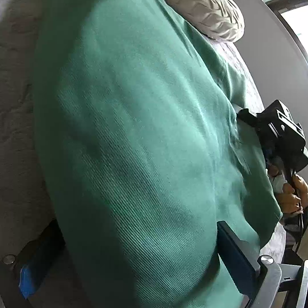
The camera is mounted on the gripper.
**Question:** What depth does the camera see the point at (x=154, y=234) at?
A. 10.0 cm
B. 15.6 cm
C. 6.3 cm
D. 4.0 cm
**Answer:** C. 6.3 cm

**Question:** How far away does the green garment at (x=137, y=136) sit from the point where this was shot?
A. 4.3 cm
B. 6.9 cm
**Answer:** B. 6.9 cm

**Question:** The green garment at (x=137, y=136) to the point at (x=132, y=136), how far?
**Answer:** 0.2 cm

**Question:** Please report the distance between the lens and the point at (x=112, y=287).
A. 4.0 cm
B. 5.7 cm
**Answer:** B. 5.7 cm

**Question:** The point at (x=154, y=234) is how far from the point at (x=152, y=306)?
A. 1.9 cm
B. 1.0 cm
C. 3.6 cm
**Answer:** C. 3.6 cm

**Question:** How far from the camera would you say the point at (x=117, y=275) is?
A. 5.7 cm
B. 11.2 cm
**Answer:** A. 5.7 cm

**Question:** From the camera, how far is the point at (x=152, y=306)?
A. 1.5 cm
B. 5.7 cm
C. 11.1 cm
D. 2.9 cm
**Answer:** B. 5.7 cm

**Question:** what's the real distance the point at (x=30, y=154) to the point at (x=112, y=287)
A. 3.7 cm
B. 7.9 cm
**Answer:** B. 7.9 cm

